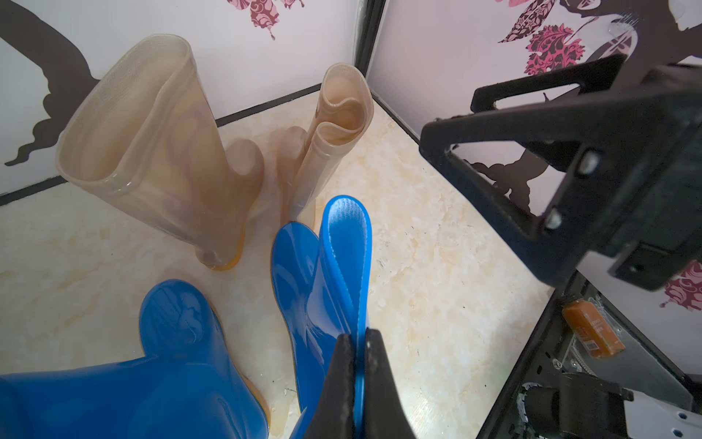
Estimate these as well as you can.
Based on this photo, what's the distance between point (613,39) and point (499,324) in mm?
distance from point (613,39) to point (499,324) is roughly 475 mm
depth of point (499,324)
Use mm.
Seen from the camera, point (499,324) lies at a depth of 472 mm.
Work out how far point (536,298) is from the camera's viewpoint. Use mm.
Point (536,298) has a depth from the camera of 517 mm.
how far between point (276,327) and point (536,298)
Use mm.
The real-world distance between point (276,327) and point (536,298) is approximately 524 mm.
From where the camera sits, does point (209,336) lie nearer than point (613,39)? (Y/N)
Y.
